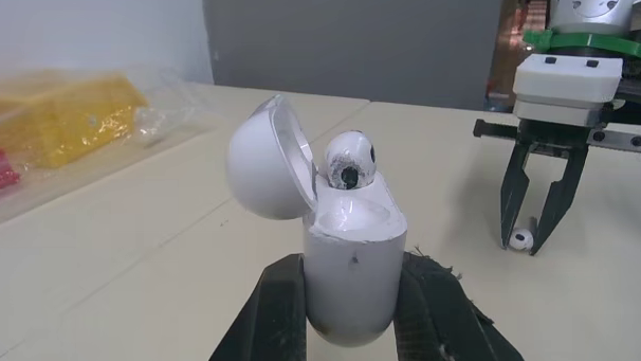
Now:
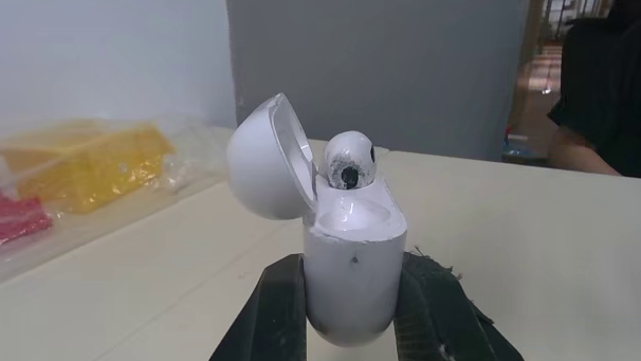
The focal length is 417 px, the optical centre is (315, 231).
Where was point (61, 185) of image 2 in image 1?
[27, 137]
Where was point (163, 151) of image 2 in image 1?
[134, 102]
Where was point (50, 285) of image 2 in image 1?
[20, 237]
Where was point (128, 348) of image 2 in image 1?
[105, 296]
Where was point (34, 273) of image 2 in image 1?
[3, 226]
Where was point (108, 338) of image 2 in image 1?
[84, 286]
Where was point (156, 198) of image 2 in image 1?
[129, 150]
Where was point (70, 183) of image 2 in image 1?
[36, 135]
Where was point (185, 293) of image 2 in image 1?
[162, 242]
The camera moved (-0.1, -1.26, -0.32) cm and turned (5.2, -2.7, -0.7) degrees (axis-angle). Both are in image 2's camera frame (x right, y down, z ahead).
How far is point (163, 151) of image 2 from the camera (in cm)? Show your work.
In image 1: (134, 102)
Lens distortion: small
Without the rotation = (134, 102) rotated by (-5.2, 2.7, 0.7) degrees = (162, 142)
Shift in y = 142 - 151 = -9 px, too small to triangulate
Estimated depth ≈ 57.3 cm
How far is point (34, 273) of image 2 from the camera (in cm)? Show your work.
In image 1: (3, 226)
Lens distortion: too large to triangulate
Estimated depth ≈ 36.2 cm
